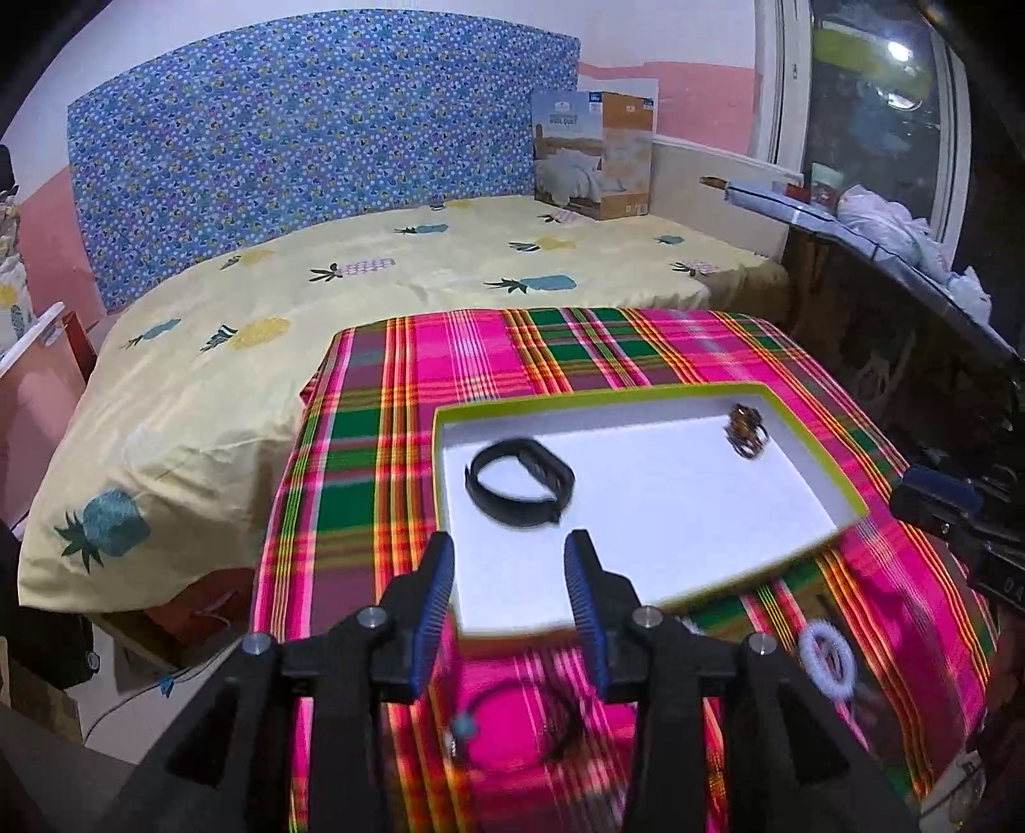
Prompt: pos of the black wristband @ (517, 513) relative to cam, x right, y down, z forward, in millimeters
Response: (6, 41, 219)

